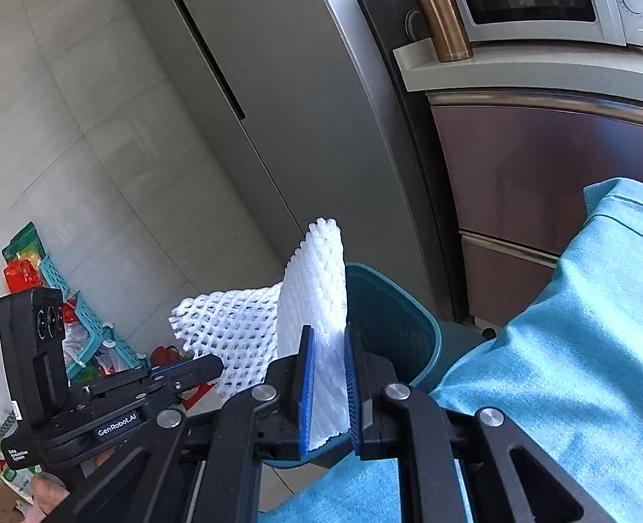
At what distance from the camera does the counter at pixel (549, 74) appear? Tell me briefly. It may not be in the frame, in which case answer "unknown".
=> Roughly 27.6 centimetres.
